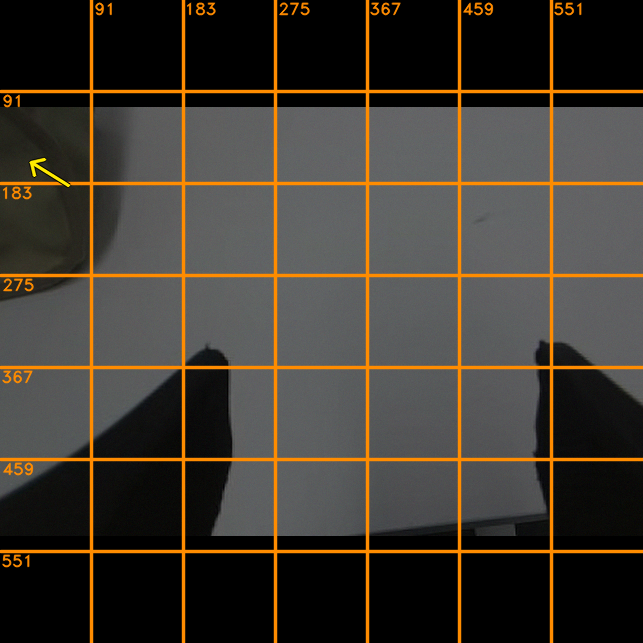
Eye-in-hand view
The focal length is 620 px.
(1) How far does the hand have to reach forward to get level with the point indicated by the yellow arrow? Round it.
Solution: Approximately 10 inches.
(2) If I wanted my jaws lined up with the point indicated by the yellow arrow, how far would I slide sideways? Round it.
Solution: 8 inches left.
